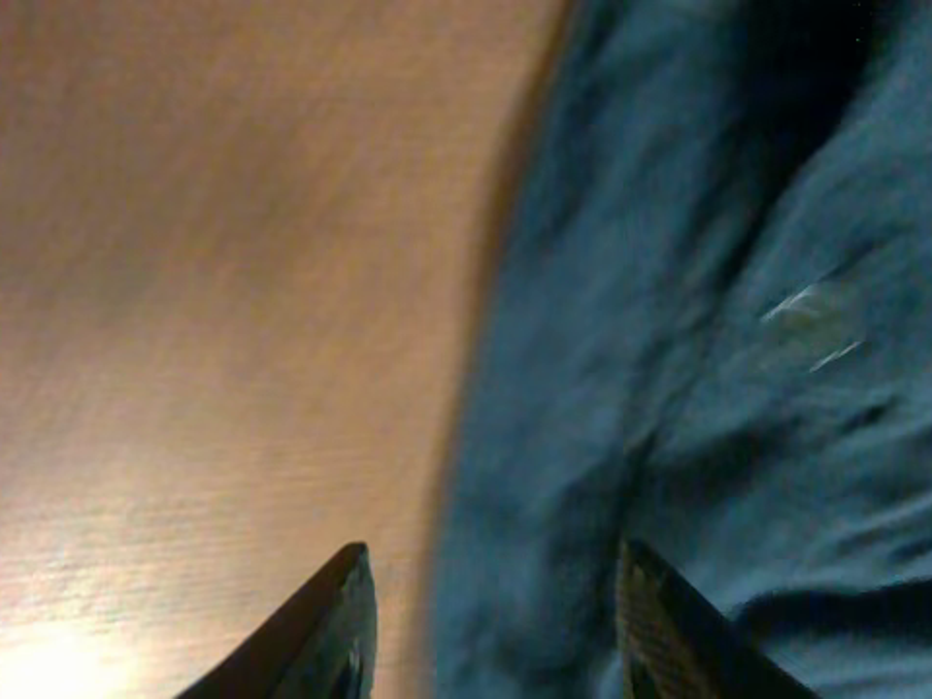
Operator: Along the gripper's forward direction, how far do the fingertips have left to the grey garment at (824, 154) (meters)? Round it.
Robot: Estimated 0.06 m.
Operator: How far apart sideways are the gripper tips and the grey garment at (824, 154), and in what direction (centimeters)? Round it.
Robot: For the grey garment at (824, 154): 7 cm right.
